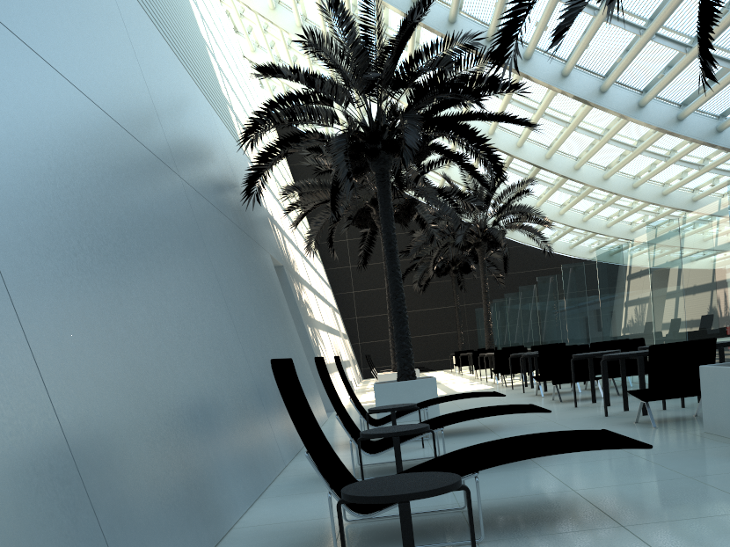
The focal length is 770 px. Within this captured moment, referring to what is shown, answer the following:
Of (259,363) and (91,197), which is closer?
(91,197)

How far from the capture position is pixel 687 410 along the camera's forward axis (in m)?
9.19

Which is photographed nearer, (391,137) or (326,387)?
(326,387)

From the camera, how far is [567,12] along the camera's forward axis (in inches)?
359

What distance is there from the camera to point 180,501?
441cm

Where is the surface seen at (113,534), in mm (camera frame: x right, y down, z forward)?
(-1151, 1173, 3357)

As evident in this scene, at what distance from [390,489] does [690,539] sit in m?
1.63

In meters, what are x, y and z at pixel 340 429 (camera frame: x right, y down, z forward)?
(-0.39, 2.44, 11.95)

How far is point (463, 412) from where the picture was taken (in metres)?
7.35

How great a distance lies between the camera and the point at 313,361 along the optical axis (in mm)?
16483

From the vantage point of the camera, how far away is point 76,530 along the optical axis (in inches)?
119

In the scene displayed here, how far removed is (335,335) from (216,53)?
1049 centimetres

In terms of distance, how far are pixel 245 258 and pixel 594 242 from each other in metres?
28.0

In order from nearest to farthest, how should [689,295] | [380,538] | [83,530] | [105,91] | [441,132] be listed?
[83,530]
[380,538]
[105,91]
[689,295]
[441,132]

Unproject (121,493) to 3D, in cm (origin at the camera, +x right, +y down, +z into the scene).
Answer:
(-119, 106, 363)

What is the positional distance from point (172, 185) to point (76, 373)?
4469 mm

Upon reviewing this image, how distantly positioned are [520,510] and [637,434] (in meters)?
3.32

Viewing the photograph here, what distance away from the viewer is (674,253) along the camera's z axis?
1209 centimetres

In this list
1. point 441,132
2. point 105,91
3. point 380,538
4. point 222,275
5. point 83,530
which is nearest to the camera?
point 83,530

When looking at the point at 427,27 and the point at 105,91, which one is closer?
the point at 105,91

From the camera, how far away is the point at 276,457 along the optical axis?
25.8 ft

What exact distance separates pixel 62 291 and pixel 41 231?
12.6 inches

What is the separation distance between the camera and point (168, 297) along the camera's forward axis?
19.8 feet
